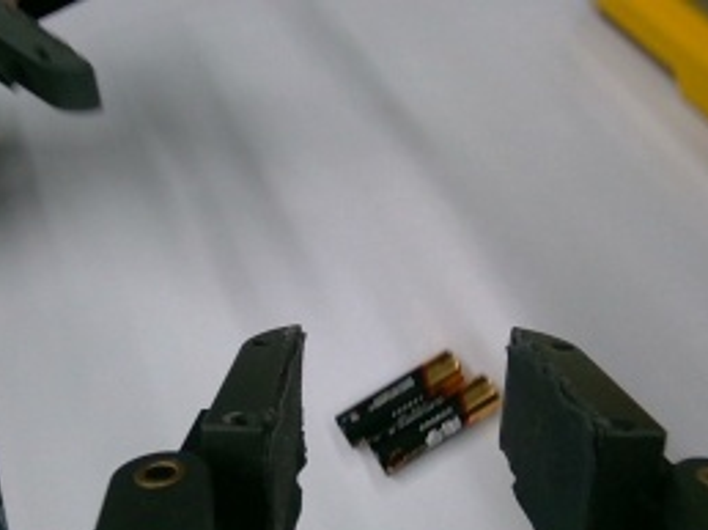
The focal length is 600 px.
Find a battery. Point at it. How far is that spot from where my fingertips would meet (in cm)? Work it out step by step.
Where the fingertips would meet: pixel (392, 364), depth ≈ 11.2 cm
Battery: pixel (432, 380), depth ≈ 21.4 cm
Ahead = object depth - fingertip depth = 21.4 - 11.2 = 10.2 cm
Right of the fingertips ≈ 2.2 cm
Down from the fingertips ≈ 1.2 cm
Straight-line distance = sqrt(ahead^2 + right^2 + down^2) = sqrt(10.2^2 + 2.2^2 + 1.2^2) = 10.5 cm
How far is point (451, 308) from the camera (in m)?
0.24
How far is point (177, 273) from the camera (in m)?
0.28
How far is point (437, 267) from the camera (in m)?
0.25
